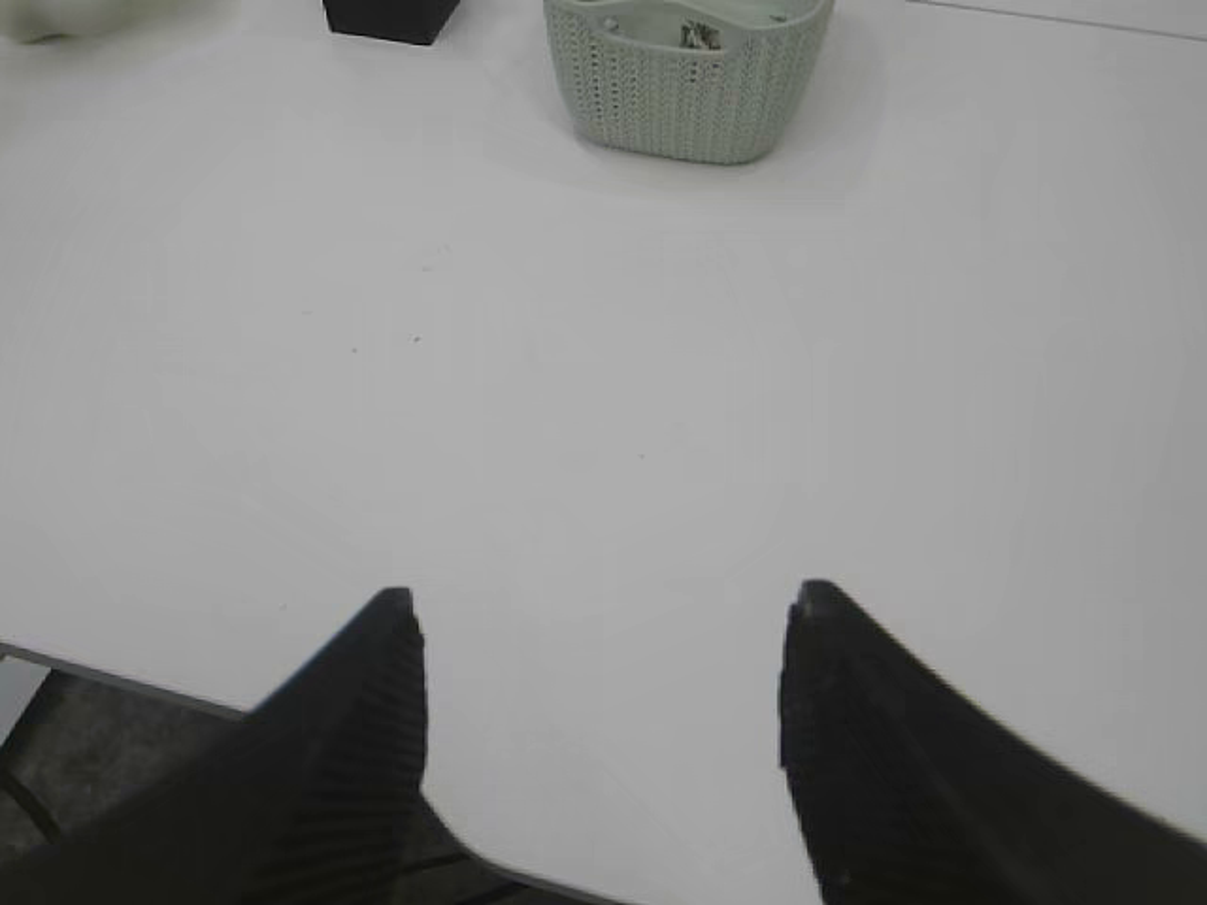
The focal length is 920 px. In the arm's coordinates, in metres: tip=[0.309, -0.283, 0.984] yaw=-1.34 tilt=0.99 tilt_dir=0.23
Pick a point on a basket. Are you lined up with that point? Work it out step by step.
Basket: pixel (689, 80)
Spot straight below the gripper: (582, 855)
Gap right in the picture ≈ 0.055 m
Gap up in the picture ≈ 0.360 m
Picture right, in the arm's axes = (cos(yaw), sin(yaw)) = (cos(-1.34), sin(-1.34)) = (0.229, -0.973)
Picture up, in the arm's axes = (-sin(yaw), cos(yaw)) = (0.973, 0.229)
Move = gap right · picture right + gap up · picture up = 0.055 · (0.229, -0.973) + 0.360 · (0.973, 0.229) = (0.363, 0.029) m
Target = tip + move = (0.309, -0.283) + (0.363, 0.029) = (0.672, -0.254) m
Distance to move = √(0.363² + 0.029²) = 0.364 m
Lined up (within 0.02 m)? 0.364 ≥ 0.02, so no
